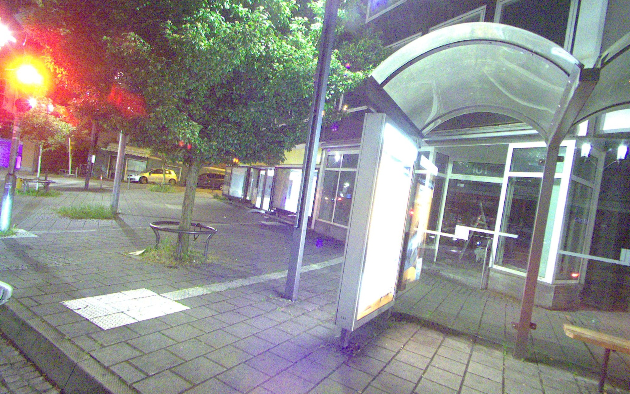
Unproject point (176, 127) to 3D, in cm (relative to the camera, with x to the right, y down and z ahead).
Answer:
(-203, -109, 470)

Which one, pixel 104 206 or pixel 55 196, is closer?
pixel 104 206

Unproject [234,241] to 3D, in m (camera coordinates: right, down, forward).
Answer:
(-2.16, 0.90, 8.55)

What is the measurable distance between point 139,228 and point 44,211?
3292mm

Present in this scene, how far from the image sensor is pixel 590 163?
661cm

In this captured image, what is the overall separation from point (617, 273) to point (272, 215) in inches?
502

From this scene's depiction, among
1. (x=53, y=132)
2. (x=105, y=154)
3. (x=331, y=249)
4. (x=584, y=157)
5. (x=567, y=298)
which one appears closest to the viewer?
(x=567, y=298)

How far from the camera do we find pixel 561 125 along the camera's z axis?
296 centimetres

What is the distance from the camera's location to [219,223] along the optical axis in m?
11.5

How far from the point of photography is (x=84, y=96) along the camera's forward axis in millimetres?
5897

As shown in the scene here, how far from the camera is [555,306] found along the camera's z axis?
5803 millimetres

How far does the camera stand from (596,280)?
633 centimetres

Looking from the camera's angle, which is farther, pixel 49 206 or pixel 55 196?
pixel 55 196

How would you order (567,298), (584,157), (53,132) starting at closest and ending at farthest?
(567,298) < (584,157) < (53,132)

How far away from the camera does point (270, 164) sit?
6.35 meters

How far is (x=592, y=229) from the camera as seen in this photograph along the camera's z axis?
6.50 meters

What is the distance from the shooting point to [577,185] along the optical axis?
6.61m

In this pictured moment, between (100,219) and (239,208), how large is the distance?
29.9 ft

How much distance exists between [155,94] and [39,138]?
1281 cm

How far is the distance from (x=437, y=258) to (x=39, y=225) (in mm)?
9848

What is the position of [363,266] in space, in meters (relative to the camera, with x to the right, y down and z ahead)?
(1.06, 1.33, 7.39)

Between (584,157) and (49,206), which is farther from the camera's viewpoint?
(49,206)

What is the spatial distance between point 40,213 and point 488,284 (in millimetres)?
11715
